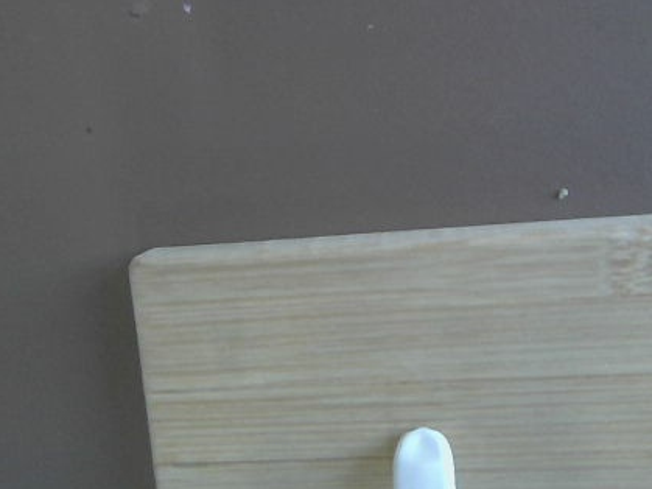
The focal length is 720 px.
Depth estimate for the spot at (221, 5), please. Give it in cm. 21.5
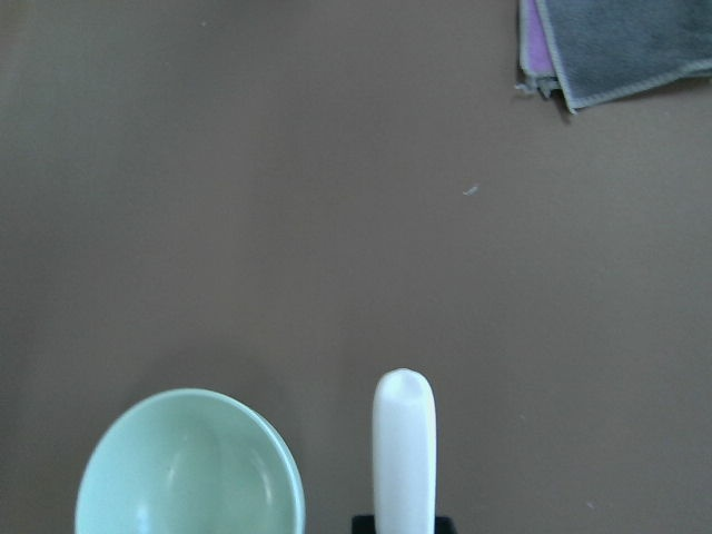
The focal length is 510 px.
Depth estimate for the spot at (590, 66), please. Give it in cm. 33.7
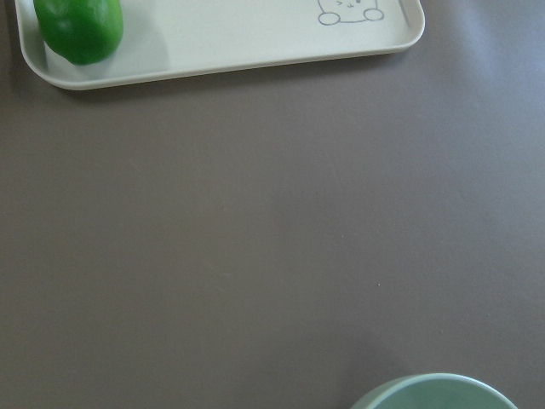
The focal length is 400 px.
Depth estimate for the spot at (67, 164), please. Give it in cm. 25.8
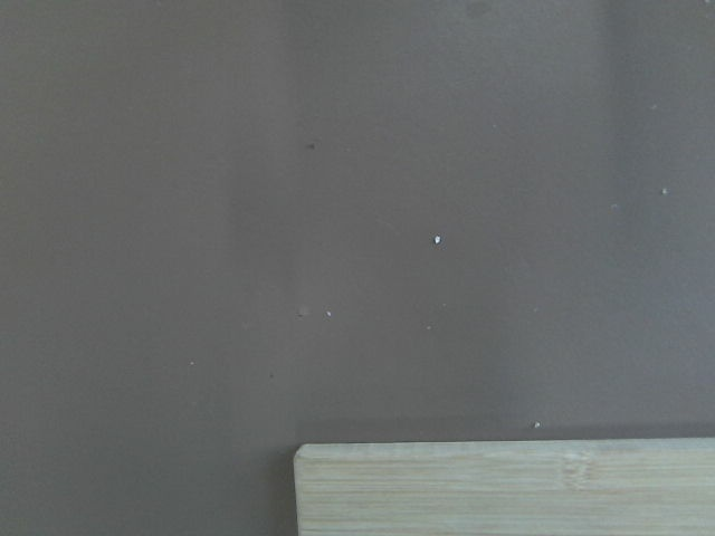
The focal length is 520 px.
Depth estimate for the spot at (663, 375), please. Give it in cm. 26.1
